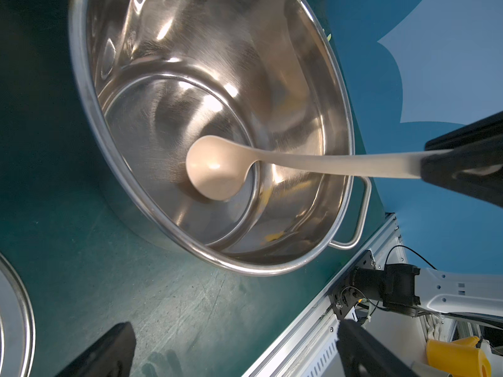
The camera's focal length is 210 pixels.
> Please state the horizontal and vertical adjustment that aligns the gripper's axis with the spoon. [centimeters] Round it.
left by 2 / up by 1
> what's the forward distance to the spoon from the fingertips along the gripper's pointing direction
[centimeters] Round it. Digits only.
20
